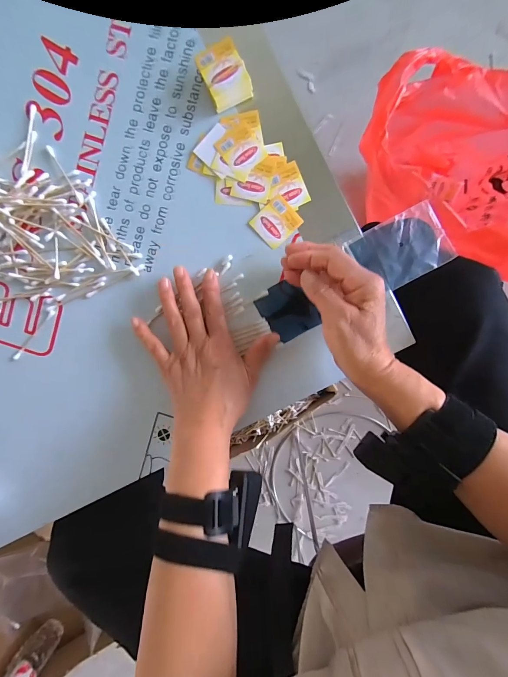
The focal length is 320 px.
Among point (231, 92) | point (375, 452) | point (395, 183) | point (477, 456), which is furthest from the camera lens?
point (395, 183)

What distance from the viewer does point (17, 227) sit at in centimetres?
34.6

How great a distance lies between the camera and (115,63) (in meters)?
0.34

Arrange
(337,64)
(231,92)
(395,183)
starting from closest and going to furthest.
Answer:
(231,92) < (395,183) < (337,64)

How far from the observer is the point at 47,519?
42.2 centimetres

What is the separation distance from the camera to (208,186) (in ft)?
1.13

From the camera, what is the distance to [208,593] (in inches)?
9.93

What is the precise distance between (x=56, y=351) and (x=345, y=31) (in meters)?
0.92

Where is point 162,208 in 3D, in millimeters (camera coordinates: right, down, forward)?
(-99, -140, 350)

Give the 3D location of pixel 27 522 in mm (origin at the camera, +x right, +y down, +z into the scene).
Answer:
(-291, 237, 418)

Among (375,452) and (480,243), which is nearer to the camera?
(375,452)

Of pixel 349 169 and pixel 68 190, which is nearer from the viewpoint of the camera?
pixel 68 190

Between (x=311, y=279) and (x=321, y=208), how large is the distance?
0.10m

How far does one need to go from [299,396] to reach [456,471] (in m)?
0.16

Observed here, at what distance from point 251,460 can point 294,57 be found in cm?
97.7

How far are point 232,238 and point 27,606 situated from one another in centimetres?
116.4

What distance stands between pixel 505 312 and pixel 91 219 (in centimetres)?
44.0

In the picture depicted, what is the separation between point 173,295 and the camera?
0.34 metres

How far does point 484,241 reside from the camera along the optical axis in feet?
1.70

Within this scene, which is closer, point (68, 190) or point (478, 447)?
point (478, 447)

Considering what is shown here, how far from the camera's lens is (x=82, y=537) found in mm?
370

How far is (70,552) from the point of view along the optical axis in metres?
0.37

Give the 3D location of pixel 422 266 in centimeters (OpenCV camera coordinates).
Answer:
(17.5, -7.5, 33.7)
